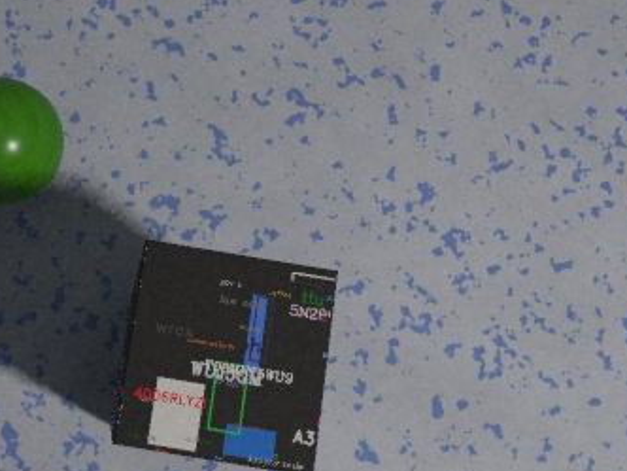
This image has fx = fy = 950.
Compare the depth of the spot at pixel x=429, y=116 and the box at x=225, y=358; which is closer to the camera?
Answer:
The box at x=225, y=358
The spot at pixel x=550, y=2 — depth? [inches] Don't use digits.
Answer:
Twenty-four inches
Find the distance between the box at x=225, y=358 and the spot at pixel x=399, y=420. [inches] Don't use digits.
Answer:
Nine inches
